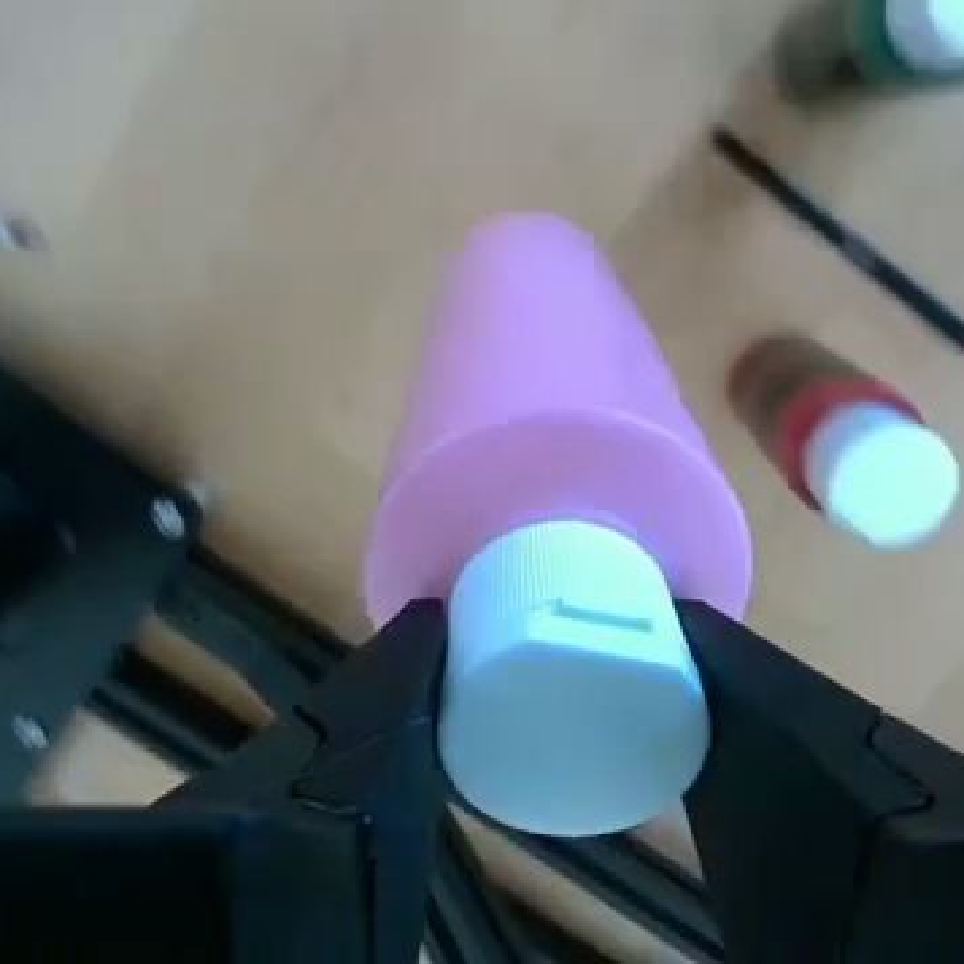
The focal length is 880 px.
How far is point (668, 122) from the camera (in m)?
0.255
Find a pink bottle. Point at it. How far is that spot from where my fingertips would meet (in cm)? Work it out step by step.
Where the fingertips would meet: pixel (553, 639), depth: about 11.0 cm
Pink bottle: pixel (557, 519), depth: about 10.4 cm
Ahead = object depth - fingertip depth = 10.4 - 11.0 = -0.6 cm
Right of the fingertips: about 0.0 cm
Down from the fingertips: about -1.5 cm
Straight-line distance = sqrt(ahead^2 + right^2 + down^2) = sqrt((-0.6)^2 + 0.0^2 + (-1.5)^2) = 1.6 cm
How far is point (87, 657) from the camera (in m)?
0.302
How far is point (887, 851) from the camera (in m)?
0.057
